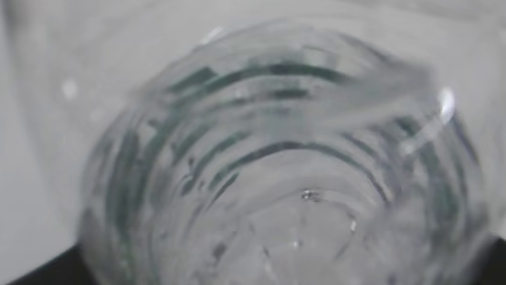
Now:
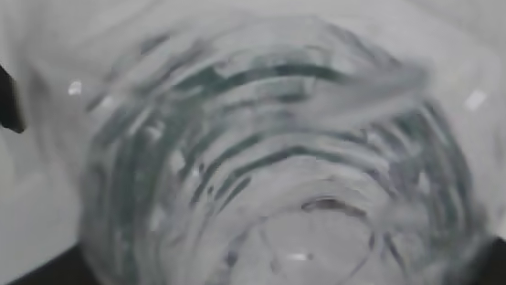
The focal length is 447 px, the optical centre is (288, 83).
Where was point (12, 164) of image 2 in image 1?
out of view
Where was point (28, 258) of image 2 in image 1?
out of view
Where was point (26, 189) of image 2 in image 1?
out of view
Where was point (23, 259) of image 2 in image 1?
out of view
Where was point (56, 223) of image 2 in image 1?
out of view
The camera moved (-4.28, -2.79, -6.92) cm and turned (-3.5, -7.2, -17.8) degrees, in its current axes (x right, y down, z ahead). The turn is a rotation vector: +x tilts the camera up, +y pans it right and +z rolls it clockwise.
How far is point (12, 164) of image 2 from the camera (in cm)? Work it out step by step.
Same point in image 1: out of view, so can't triangulate
Depth ≈ 29.9 cm
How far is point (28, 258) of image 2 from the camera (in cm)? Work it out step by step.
Same point in image 1: out of view, so can't triangulate
Depth ≈ 26.1 cm
